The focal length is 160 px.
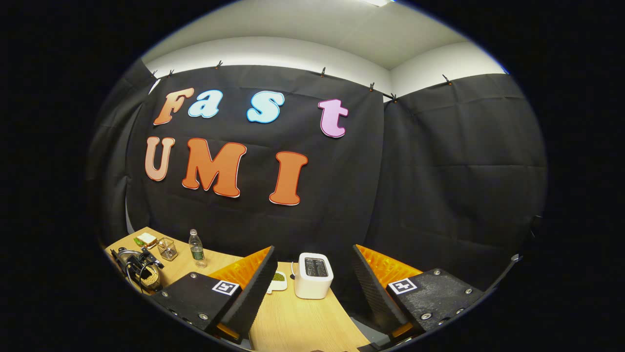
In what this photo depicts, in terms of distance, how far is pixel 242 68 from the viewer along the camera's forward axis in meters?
0.650

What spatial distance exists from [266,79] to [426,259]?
4.353 feet

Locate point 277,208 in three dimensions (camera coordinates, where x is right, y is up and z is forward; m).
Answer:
(-0.177, -0.159, 0.749)

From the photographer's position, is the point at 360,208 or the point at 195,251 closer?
the point at 195,251

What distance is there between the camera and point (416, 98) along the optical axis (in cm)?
66.6

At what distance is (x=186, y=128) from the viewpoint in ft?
1.882

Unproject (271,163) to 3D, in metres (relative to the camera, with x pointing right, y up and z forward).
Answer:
(-0.196, 0.085, 0.704)

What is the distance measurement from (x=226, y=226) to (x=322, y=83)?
104.6 cm

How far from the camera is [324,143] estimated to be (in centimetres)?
76.4

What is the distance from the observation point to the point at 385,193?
0.834 meters

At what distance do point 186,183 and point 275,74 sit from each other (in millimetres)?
833

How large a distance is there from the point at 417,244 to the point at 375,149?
0.630m

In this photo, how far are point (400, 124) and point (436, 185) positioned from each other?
1.562 feet

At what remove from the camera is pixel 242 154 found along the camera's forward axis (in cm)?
65.4

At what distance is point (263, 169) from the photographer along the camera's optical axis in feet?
2.292

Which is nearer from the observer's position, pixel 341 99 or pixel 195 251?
pixel 195 251

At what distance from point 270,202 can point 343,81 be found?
2.999 feet

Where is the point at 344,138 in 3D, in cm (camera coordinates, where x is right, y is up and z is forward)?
(16.5, 25.0, 79.2)

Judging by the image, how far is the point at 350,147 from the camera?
80.9 centimetres

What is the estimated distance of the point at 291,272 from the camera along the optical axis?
0.677 m

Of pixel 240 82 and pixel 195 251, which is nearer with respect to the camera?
pixel 195 251
